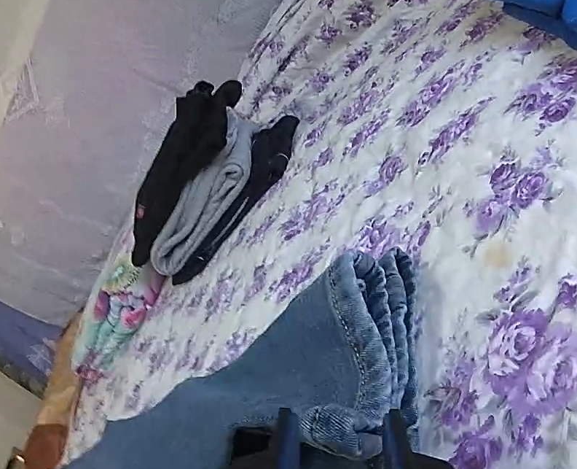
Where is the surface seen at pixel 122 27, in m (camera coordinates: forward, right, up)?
(0.892, -0.378, 0.476)

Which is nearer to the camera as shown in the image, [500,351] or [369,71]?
[500,351]

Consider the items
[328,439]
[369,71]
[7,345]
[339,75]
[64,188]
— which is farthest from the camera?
[7,345]

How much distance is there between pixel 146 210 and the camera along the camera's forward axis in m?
0.67

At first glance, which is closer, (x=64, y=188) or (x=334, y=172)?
(x=334, y=172)

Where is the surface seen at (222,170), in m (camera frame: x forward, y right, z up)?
(0.628, -0.093, 0.092)

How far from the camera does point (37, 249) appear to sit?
127.1cm

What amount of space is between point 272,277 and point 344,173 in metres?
0.12

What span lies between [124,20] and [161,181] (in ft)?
1.66

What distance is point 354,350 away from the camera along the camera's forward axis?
0.17 meters

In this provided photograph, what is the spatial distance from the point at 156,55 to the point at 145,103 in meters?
0.12

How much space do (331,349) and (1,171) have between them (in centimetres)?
130.5

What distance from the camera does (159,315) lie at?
72.6 cm

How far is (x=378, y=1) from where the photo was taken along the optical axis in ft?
2.08

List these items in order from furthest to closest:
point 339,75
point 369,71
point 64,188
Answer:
1. point 64,188
2. point 339,75
3. point 369,71

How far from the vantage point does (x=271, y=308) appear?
0.36 m

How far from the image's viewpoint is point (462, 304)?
17.4cm

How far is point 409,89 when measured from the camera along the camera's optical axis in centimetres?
41.7

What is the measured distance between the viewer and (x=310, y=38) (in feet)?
2.43

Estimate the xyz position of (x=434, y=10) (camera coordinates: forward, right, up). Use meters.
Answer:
(0.530, 0.184, 0.309)

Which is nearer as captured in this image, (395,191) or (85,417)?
(395,191)

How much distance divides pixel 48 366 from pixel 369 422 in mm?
1928

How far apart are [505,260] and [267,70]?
0.75 metres
